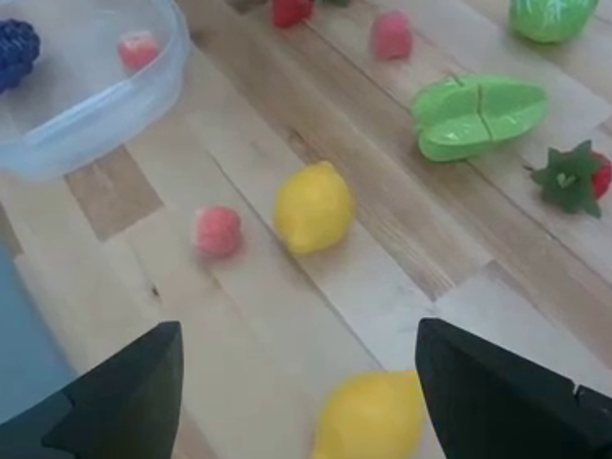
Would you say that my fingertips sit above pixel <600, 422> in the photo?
Yes.
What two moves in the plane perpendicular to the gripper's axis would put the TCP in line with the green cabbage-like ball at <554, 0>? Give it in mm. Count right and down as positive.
(175, -85)
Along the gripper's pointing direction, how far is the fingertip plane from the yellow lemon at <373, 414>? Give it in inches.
3.6
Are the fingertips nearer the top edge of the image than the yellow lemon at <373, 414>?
Yes.
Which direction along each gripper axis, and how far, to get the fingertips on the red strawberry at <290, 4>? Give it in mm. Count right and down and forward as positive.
(16, -87, 321)
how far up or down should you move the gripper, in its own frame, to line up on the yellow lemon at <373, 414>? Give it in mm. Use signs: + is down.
90
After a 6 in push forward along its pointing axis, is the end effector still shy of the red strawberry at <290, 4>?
Yes.
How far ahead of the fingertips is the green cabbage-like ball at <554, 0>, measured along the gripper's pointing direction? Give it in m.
0.261
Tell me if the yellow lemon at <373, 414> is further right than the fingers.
Yes.
